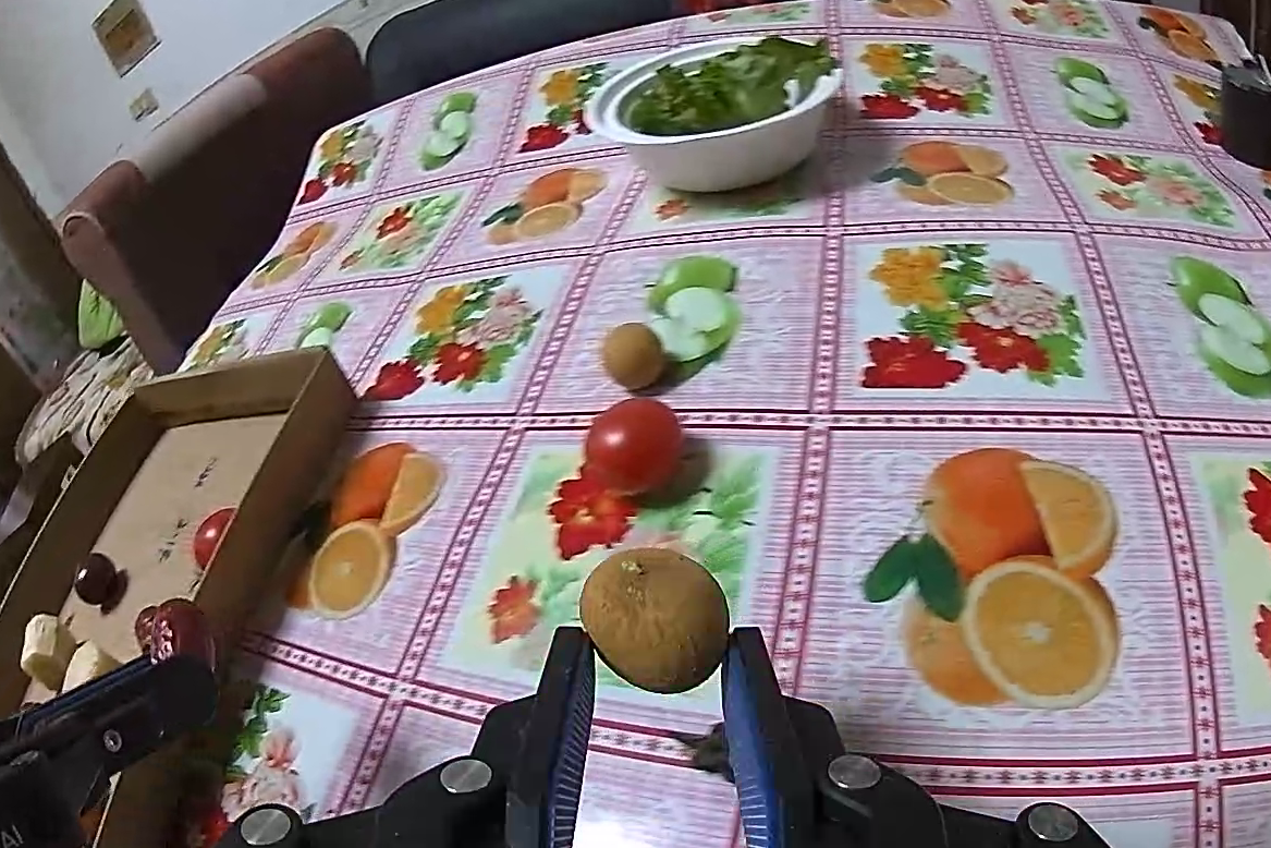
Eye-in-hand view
Someone told to hand over the left one of the round brown fruit seen at 656,618 and the red tomato seen at 208,534, as seen in this photo, gives the round brown fruit seen at 656,618. Was that wrong? Answer: yes
If you swept your gaze across the photo from one side edge to the other, which edge, right or left, should you start from to reach the red tomato seen at 208,534 as late as possible? Answer: right
In a depth image where larger numbers mean farther from the camera, which would have the larger value, the round brown fruit seen at 656,618 or the red tomato seen at 208,534? Answer: the red tomato
